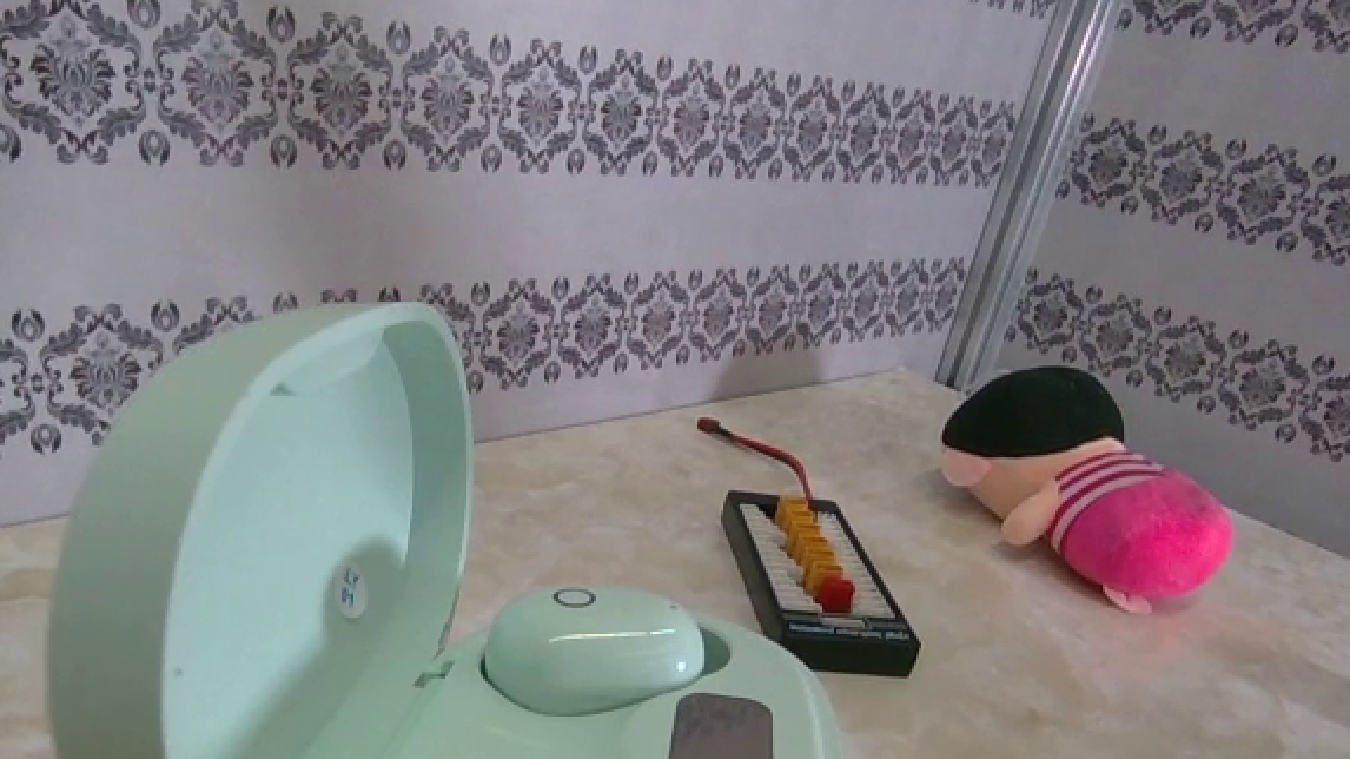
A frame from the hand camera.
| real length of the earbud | 21 millimetres. |
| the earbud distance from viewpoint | 85 millimetres. |
